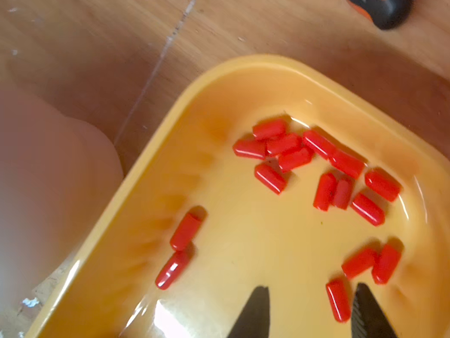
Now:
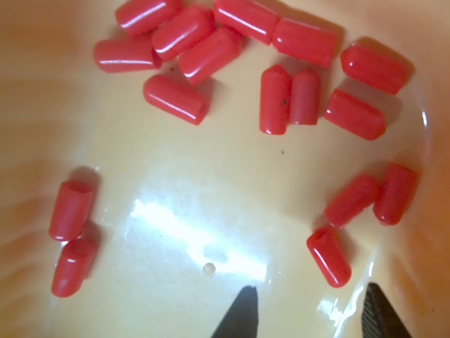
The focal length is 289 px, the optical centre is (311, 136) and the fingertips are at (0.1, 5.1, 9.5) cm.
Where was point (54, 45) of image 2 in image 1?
[219, 138]
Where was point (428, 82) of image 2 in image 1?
[411, 199]
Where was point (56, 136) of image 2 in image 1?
[195, 184]
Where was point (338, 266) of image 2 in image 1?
[343, 307]
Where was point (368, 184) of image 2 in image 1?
[370, 254]
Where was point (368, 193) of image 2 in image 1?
[370, 259]
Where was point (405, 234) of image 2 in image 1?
[390, 292]
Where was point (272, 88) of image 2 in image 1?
[325, 183]
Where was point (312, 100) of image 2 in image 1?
[345, 195]
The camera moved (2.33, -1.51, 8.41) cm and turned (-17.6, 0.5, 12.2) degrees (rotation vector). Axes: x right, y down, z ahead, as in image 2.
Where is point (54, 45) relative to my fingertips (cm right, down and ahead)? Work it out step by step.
Match in image 1: (219, 138)
Lens distortion: small
Without the rotation = (219, 138) rotated by (17.6, -0.5, -12.2) degrees = (206, 68)
Disparity in x = 206 - 54 = 152 px
Pixels from centre = 206 - 311 = -105 px
Depth = (focal length · move right - pixels from centre · move ahead) / disparity = (289 · 2.33 - (-105) · 8.41) / 152 = (673.37 - (-883.05)) / 152 = 1556.42 / 152 = 10.2 cm
Right of the camera ≈ -9.1 cm
Down from the camera ≈ -3.0 cm
Offset = (right, down, depth) - fingertips = (-9.1, -3.0, 10.2) - (0.1, 5.1, 9.5) = (-9.2, -8.1, 0.7) cm
Between the fingers? no
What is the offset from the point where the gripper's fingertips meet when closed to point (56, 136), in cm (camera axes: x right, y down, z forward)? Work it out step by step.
Match in image 1: (195, 184)
Lens distortion: small
Without the rotation = (195, 184) rotated by (17.6, -0.5, -12.2) degrees = (197, 119)
Disparity in x = 197 - 56 = 141 px
Pixels from centre = 197 - 311 = -114 px
Depth = (focal length · move right - pixels from centre · move ahead) / disparity = (289 · 2.33 - (-114) · 8.41) / 141 = (673.37 - (-958.74)) / 141 = 1632.11 / 141 = 11.6 cm
Right of the camera = (x - centre x) · depth / focal length = (56 - 311) · 11.6 / 289 = -10.2 cm
Down from the camera = (y - centre y) · depth / focal length = (136 - 136) · 11.6 / 289 = 0.0 cm
Offset = (right, down, depth) - fingertips = (-10.2, 0.0, 11.6) - (0.1, 5.1, 9.5) = (-10.3, -5.1, 2.1) cm
Between the fingers? no
